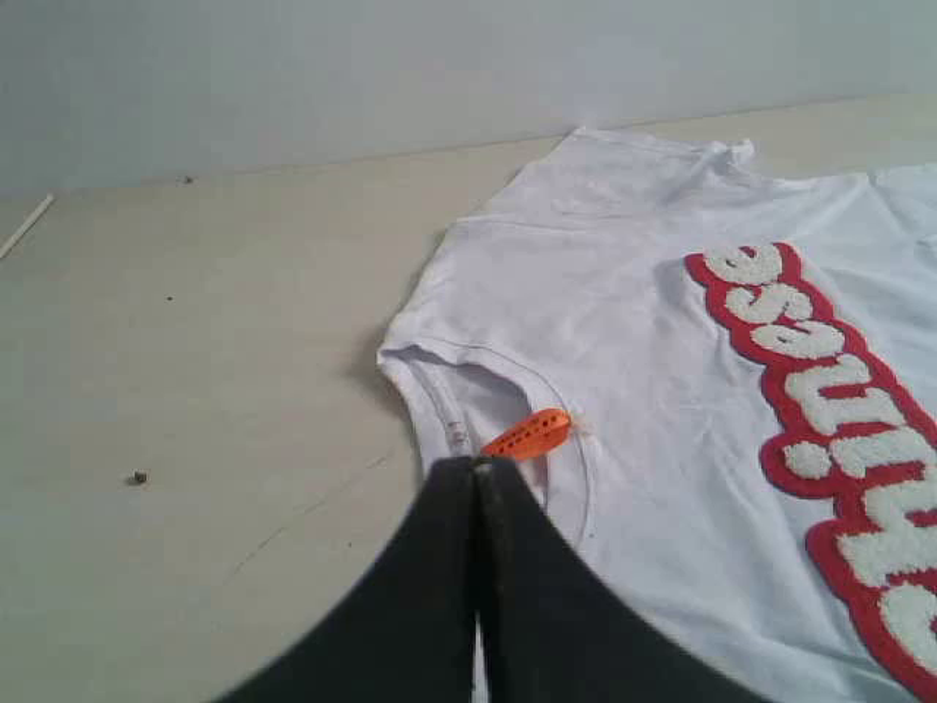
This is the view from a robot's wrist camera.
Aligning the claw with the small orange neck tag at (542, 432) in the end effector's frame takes 0.035 metres right and 0.102 metres down.
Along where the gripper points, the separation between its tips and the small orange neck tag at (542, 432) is 0.207 metres.
